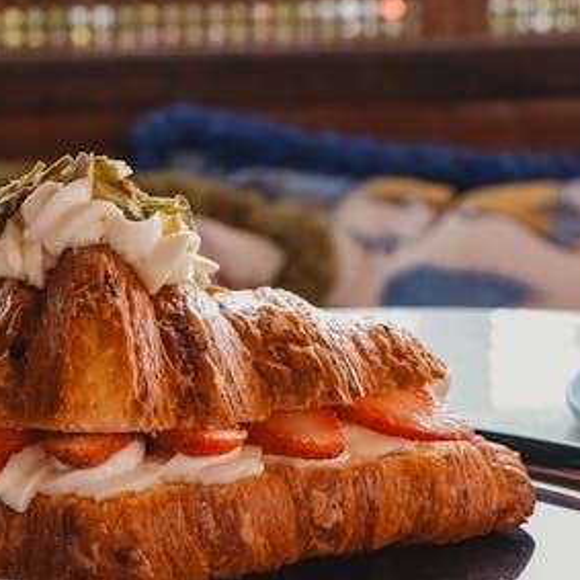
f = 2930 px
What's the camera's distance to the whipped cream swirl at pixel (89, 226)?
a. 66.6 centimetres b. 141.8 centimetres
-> a.
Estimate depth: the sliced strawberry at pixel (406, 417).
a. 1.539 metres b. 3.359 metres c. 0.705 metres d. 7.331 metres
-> c.
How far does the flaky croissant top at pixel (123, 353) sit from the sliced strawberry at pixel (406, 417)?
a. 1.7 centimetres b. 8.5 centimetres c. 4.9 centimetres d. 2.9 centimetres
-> b.
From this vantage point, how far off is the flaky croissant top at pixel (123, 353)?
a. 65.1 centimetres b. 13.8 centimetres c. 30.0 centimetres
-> a.
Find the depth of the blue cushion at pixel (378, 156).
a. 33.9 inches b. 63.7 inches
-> b.
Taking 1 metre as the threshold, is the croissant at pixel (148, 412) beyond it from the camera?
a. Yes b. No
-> b.
